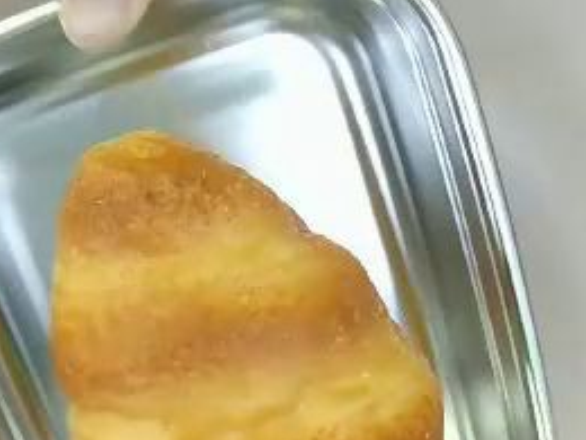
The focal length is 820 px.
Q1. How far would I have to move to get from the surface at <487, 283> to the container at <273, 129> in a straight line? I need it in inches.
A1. 3 inches.

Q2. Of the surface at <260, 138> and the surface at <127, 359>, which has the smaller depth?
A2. The surface at <127, 359>.

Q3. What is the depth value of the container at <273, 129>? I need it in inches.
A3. 8 inches.

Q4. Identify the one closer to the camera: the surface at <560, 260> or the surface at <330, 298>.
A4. The surface at <330, 298>.

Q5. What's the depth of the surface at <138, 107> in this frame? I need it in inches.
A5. 8 inches.

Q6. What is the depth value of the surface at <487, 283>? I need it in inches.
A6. 6 inches.

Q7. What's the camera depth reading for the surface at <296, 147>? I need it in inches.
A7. 8 inches.

